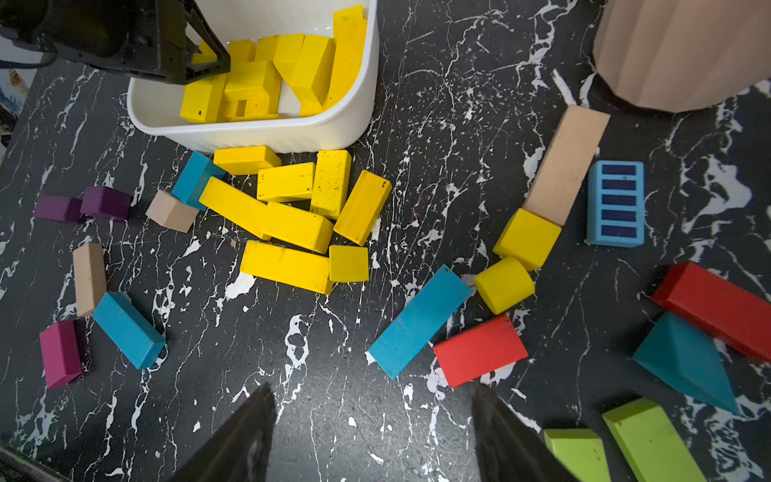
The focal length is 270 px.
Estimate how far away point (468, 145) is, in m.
0.243
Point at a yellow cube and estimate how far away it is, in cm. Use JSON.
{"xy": [528, 236], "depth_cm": 19.0}
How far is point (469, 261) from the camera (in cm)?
22.5
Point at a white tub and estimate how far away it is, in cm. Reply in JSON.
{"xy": [239, 19], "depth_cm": 30.1}
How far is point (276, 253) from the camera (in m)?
0.251
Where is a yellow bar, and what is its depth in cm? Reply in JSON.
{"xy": [370, 191], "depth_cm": 24.1}
